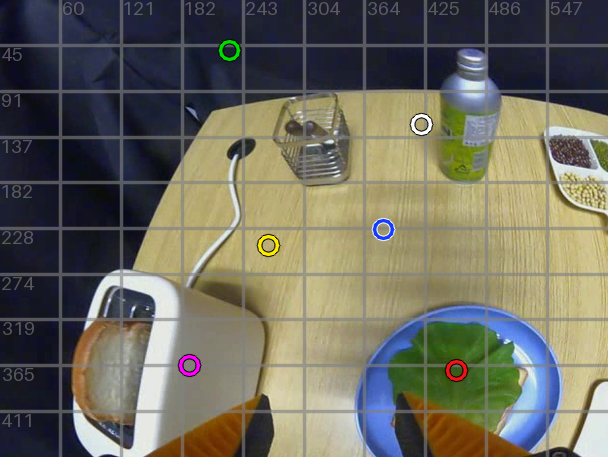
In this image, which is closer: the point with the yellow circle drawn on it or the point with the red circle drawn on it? point with the red circle drawn on it
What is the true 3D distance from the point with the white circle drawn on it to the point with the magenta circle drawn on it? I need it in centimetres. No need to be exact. 47
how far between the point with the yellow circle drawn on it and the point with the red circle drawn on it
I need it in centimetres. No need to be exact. 29
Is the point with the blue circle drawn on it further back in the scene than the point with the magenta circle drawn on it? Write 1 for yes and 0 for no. 1
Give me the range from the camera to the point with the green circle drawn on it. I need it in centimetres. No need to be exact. 65
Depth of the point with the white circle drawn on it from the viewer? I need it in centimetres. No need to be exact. 44
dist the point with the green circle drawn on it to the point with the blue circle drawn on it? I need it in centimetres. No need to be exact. 64
